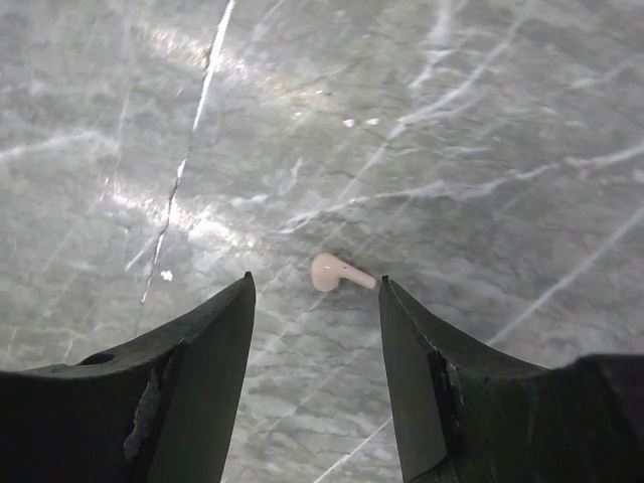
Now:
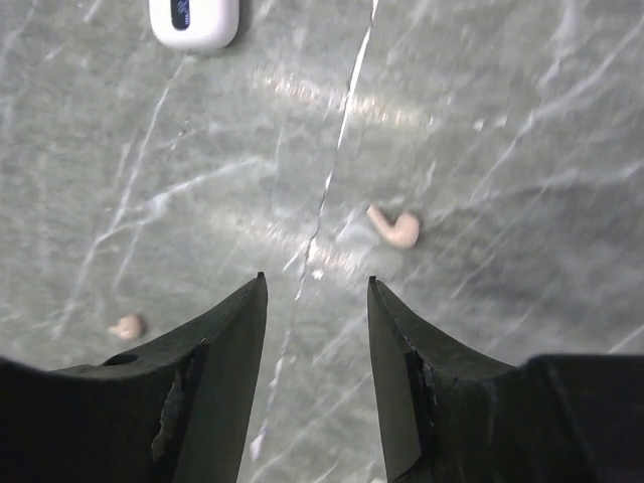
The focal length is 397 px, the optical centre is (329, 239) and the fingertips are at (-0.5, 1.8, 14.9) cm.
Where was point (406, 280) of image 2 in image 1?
[265, 286]
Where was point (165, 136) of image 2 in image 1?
out of view
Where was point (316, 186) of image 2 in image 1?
[167, 173]
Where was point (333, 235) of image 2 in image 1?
[185, 232]
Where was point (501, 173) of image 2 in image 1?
[369, 177]
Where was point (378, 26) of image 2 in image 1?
out of view
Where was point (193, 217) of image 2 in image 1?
[11, 198]
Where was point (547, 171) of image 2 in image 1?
[415, 180]
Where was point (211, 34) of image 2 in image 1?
out of view
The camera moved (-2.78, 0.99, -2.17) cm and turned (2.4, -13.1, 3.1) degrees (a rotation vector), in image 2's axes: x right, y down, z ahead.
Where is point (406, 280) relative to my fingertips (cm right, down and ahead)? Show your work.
In image 1: (265, 286)
Lens distortion: small
With the camera's turn undone = (265, 286) rotated by (-2.4, 13.1, -3.1) degrees = (359, 303)
Shift in x = 359 - 406 = -47 px
Pixels from centre = 359 - 329 = 30 px
Depth = (focal length * move right - pixels from centre * move ahead) / shift = (397 * (-2.78) - 30 * (-2.17)) / (-47) = (-1103.66 - (-65.1)) / (-47) = -1038.56 / (-47) = 22.1 cm
Right of the camera = (x - centre x) * depth / focal length = (406 - 329) * 22.1 / 397 = 4.3 cm
Down from the camera = (y - centre y) * depth / focal length = (280 - 239) * 22.1 / 397 = 2.3 cm
Offset = (right, down, depth) - fingertips = (4.3, 2.3, 22.1) - (-0.5, 1.8, 14.9) = (4.8, 0.5, 7.2) cm
Between the fingers? no
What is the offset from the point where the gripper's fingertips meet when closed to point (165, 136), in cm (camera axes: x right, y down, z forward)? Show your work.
In image 1: out of view, so can't triangulate
Depth ~ 25.8 cm
Right of the camera = (x - centre x) * depth / focal length = (165 - 329) * 25.8 / 397 = -10.7 cm
Down from the camera = (y - centre y) * depth / focal length = (136 - 239) * 25.8 / 397 = -6.7 cm
Offset = (right, down, depth) - fingertips = (-10.7, -6.7, 25.8) - (-0.5, 1.8, 14.9) = (-10.2, -8.5, 10.9) cm
Between the fingers? no
